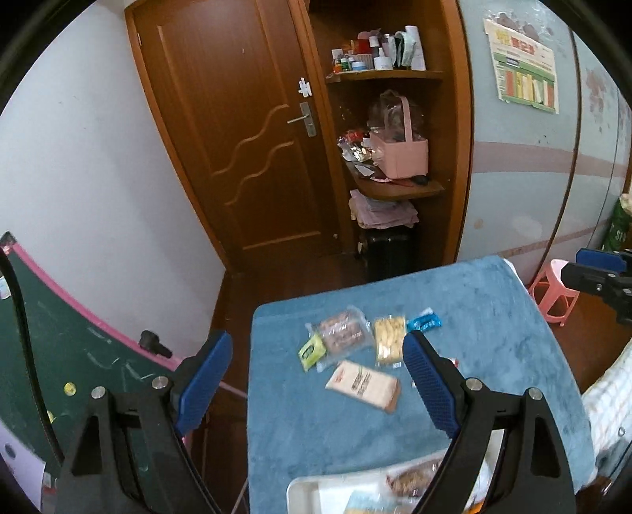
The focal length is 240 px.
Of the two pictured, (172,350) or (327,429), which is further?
(172,350)

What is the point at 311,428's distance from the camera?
35.0cm

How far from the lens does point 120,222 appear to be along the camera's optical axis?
2.421ft

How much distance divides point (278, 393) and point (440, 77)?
90.1 cm

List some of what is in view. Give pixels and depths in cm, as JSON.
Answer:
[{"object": "blue-covered table", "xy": [494, 316], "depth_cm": 40.9}, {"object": "wooden door", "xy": [237, 130], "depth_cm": 107.1}]

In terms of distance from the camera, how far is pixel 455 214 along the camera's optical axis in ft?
2.409

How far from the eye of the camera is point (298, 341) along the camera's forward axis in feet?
1.587

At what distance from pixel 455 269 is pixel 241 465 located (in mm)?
1142

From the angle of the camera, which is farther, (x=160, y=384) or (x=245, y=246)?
(x=245, y=246)

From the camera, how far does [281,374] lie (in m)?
0.437

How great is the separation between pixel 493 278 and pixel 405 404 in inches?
14.67

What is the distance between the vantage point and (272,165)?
122.4 cm

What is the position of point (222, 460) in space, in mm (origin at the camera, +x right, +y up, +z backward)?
(-423, -890, -805)

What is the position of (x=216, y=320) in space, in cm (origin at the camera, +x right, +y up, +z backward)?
(-60.1, -31.7, -138.5)

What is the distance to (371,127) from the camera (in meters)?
0.861

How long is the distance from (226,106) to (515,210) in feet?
4.709

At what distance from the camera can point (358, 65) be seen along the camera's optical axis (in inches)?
26.16
